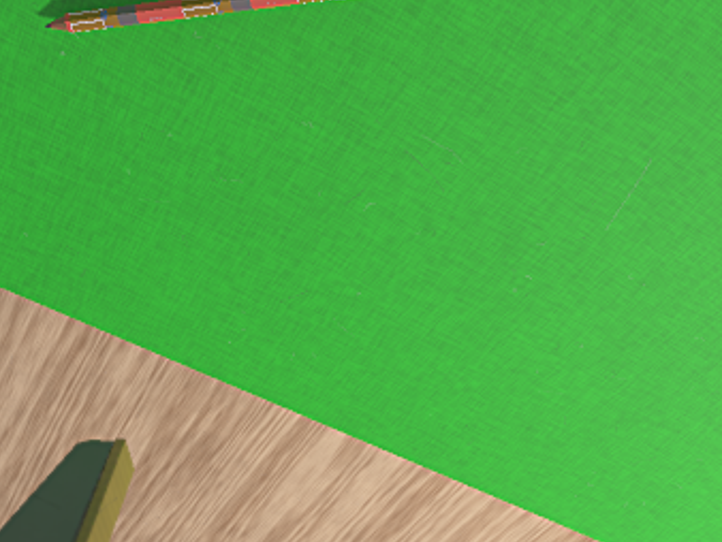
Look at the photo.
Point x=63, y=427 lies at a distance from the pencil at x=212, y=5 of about one thousand two hundred eight millimetres.
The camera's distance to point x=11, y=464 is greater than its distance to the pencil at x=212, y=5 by one thousand one hundred thirty millimetres.
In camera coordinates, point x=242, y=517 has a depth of one thousand five hundred ninety-two millimetres.
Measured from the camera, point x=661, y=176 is four hundred fifty millimetres away.
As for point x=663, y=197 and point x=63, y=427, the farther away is point x=63, y=427.
